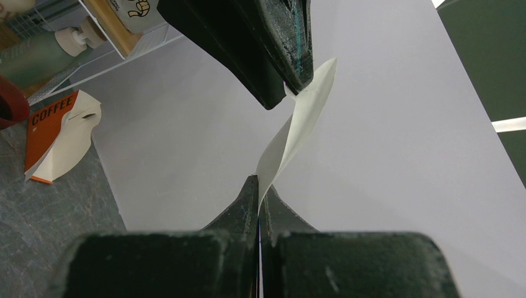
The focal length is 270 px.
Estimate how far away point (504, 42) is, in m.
1.036
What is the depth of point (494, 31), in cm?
103.3
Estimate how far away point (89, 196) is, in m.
0.602
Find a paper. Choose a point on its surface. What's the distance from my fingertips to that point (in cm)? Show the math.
Where the fingertips would meet: pixel (258, 181), depth ≈ 14.9 cm
Paper: pixel (61, 125), depth ≈ 48.0 cm
Ahead = object depth − fingertip depth = 48.0 − 14.9 = 33.1 cm
Right of the fingertips ≈ -36.3 cm
Down from the fingertips ≈ -6.1 cm
Straight-line distance = √(ahead² + right² + down²) = √(33.1² + (-36.3)² + (-6.1)²) = 49.5 cm
